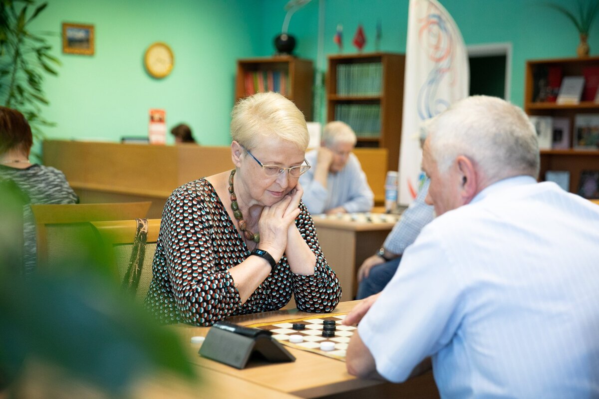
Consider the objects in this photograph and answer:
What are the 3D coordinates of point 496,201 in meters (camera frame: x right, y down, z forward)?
(0.37, 0.00, 1.33)

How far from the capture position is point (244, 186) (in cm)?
199

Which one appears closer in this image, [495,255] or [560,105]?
[495,255]

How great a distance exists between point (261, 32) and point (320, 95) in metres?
1.34

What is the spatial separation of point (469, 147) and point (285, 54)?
280 inches

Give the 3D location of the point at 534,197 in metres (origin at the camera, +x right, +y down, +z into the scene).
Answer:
(0.45, 0.00, 1.34)

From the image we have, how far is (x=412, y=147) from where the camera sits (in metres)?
5.10

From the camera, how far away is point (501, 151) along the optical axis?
4.45 ft

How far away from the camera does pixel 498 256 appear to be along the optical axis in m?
1.25

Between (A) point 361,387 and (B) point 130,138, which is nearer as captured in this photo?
(A) point 361,387

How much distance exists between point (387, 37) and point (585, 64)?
2.24 m

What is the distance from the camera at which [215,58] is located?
8.41m

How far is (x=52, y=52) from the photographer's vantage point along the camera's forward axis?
708 cm

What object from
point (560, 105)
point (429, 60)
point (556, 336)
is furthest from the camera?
point (560, 105)

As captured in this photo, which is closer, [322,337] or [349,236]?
[322,337]

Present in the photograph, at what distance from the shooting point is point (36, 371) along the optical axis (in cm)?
34

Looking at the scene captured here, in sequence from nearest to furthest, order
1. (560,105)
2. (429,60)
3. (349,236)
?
(349,236), (429,60), (560,105)

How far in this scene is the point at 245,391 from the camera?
1199 millimetres

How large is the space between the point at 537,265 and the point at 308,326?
663mm

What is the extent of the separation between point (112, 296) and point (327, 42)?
27.0 feet

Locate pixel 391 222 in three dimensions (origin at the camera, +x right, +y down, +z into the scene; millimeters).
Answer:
(587, 148, 4523)

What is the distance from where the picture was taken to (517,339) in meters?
1.24

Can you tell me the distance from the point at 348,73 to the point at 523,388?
6.86 metres
